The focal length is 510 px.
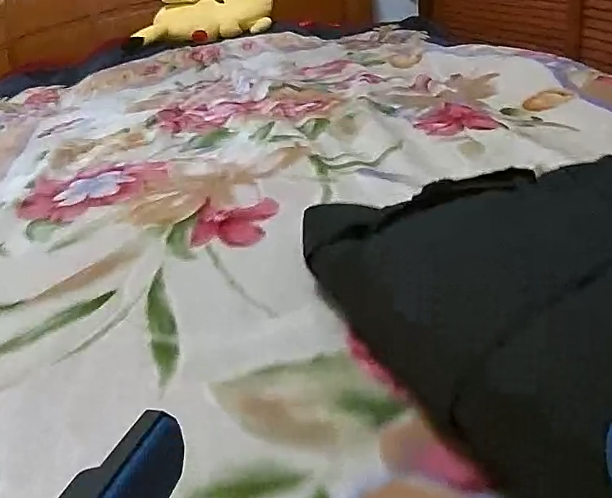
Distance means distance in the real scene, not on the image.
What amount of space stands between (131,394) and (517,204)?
0.855 feet

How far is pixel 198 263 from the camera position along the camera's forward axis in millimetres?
419

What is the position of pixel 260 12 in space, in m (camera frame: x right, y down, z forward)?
(-0.165, -0.740, 1.476)

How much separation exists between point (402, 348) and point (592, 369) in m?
0.100

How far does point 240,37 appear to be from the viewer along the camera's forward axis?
4.777 ft

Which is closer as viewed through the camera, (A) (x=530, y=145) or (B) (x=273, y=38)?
(A) (x=530, y=145)

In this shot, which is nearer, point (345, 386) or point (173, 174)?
point (345, 386)

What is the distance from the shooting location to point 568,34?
994 millimetres

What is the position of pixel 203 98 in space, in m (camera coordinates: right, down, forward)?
(-0.216, -0.305, 0.992)

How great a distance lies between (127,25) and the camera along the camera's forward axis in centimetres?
151.7

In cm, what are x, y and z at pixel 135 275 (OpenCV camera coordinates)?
(-14.5, 2.1, 41.1)

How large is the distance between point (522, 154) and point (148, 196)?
430 millimetres

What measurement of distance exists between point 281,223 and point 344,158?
16.0 cm

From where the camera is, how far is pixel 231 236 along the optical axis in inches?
17.92

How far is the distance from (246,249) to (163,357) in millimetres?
141

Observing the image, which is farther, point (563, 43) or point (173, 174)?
point (563, 43)

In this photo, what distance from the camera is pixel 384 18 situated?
1808 mm

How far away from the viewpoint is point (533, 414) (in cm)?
18.2

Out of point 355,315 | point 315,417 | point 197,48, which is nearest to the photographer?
point 315,417

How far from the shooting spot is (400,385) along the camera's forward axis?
0.274 meters

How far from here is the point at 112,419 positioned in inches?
10.57

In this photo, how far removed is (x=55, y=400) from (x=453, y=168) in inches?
17.37

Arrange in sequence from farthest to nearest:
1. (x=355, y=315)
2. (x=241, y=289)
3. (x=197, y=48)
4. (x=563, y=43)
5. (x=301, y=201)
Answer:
(x=197, y=48) → (x=563, y=43) → (x=301, y=201) → (x=241, y=289) → (x=355, y=315)
